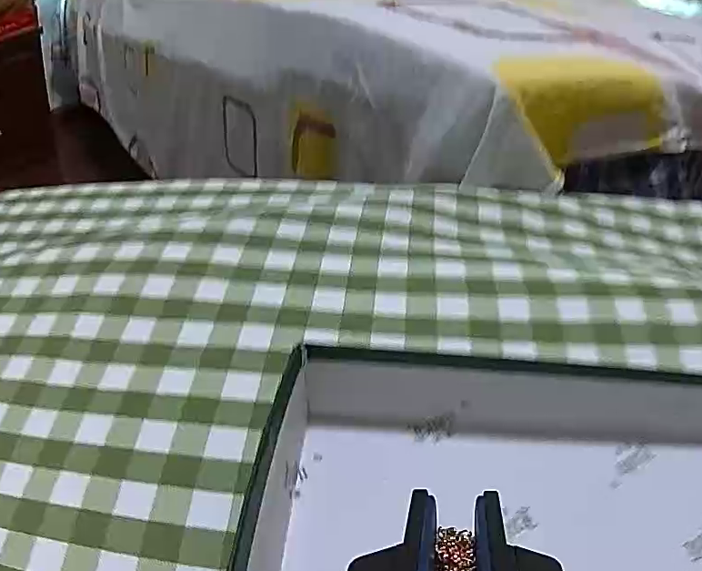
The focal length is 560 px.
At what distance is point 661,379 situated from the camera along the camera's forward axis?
173 mm

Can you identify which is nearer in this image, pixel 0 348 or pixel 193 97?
pixel 0 348

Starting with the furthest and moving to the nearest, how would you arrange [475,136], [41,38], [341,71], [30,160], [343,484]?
[30,160]
[41,38]
[341,71]
[475,136]
[343,484]

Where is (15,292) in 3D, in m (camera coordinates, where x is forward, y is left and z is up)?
(0.270, 0.187, 0.003)

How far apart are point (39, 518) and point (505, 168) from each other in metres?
0.354

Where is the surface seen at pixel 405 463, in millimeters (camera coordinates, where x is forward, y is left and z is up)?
(182, -17, -60)

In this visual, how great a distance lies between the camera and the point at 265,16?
0.591 metres

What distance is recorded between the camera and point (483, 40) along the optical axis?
17.87 inches

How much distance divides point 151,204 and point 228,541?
0.283 m

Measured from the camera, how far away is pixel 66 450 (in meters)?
0.190

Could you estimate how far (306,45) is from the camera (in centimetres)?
53.2

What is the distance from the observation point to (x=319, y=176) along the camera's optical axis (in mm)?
571

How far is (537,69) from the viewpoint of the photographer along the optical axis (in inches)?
15.44

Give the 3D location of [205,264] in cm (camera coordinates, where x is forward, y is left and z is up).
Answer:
(27.9, 7.4, 1.2)

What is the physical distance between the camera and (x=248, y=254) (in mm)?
286

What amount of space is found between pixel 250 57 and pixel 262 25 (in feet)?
0.142

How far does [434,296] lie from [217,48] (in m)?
0.583

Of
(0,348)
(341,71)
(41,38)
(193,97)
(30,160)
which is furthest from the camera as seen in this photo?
(30,160)

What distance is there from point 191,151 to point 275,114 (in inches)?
12.25

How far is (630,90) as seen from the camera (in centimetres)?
43.1

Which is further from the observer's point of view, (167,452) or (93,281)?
(93,281)

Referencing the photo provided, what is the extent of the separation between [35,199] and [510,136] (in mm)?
376

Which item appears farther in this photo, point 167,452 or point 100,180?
point 100,180
